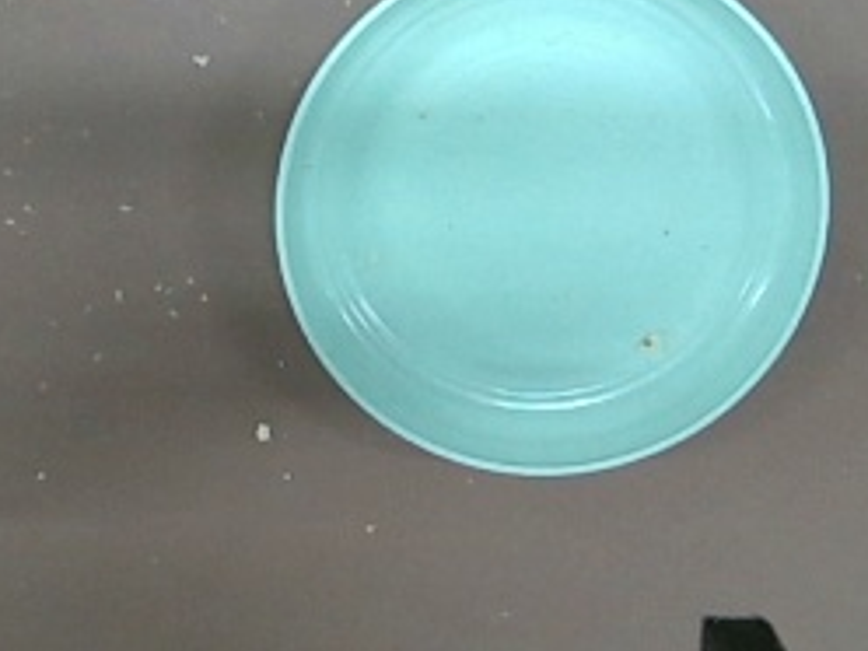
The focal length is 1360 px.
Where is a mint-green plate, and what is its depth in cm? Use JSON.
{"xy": [554, 180], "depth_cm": 50.2}
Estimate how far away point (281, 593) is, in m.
0.54
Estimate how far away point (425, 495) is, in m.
0.53
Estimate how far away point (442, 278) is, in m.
0.51
